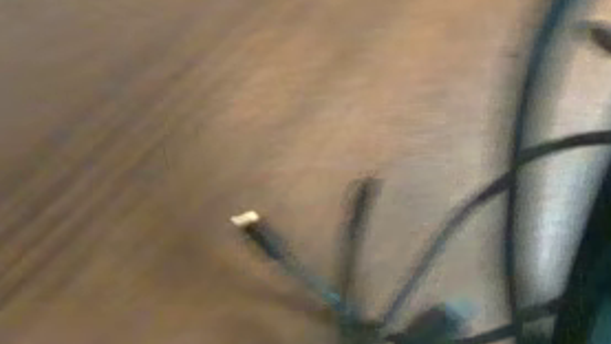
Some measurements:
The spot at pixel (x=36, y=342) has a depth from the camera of 0.348 m.
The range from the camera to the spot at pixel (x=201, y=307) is 0.358 m.
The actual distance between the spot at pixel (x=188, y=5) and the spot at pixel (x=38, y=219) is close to 0.151 m.
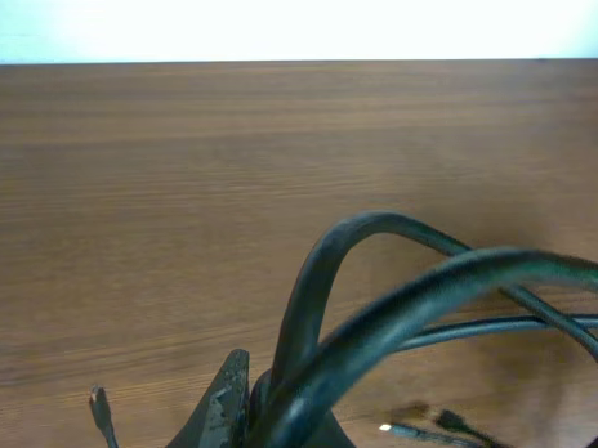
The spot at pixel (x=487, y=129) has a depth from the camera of 0.599 m.
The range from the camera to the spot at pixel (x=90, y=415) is 0.315 m.
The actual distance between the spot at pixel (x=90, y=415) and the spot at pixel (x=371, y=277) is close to 0.280 m.
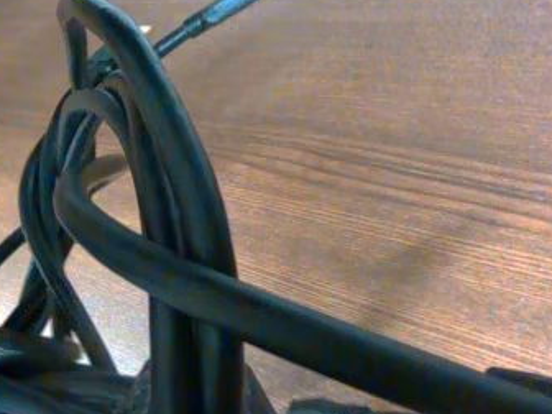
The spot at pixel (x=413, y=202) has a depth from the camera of 0.340 m.
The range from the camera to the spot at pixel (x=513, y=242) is 0.309 m.
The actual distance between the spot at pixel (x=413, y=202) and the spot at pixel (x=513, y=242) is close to 0.059 m.
